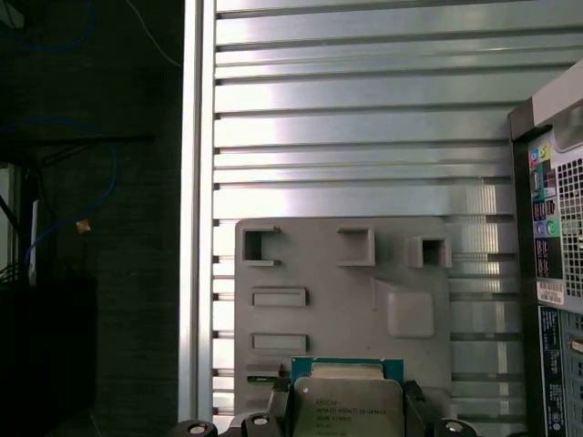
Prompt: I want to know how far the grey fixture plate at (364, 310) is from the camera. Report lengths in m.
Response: 0.364 meters.

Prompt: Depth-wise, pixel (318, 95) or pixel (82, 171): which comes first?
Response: Pixel (318, 95) is nearer the lens.

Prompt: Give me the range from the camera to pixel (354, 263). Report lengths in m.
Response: Pixel (354, 263) sits about 0.331 meters away.

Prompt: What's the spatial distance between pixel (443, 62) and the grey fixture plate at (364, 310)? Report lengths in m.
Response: Around 0.277 meters, point to point.

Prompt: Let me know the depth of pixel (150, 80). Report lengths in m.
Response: Pixel (150, 80) sits about 1.293 meters away.

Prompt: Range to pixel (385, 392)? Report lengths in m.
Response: 0.126 meters, roughly.

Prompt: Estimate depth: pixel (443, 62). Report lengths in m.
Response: About 0.383 meters from the camera.

